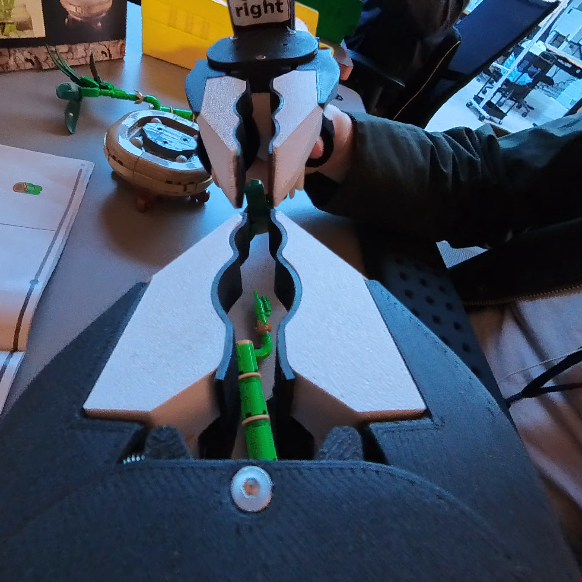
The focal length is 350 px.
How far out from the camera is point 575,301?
0.357 m

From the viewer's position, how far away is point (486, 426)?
0.068 metres

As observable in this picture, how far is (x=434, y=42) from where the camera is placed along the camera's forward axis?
988mm

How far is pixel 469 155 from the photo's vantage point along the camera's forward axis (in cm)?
38.1

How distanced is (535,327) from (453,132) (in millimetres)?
231

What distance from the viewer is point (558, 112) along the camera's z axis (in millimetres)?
4292

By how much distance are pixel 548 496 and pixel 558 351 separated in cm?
12.3

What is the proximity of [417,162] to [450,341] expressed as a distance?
17.4 cm

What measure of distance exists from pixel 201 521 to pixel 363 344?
4.5cm

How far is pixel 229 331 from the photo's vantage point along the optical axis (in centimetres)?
8.1

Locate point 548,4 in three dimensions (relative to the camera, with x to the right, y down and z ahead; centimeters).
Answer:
(70.7, -80.3, 93.1)

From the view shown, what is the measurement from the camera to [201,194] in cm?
31.9

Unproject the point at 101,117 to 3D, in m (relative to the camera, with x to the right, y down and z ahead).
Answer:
(-0.211, -0.193, 0.346)

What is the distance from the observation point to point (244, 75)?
20.1 centimetres

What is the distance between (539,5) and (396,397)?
1.388m

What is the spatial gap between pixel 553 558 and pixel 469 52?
1411mm

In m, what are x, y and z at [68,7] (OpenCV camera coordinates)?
(-0.251, -0.319, 0.331)

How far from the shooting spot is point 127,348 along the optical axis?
7.6 cm
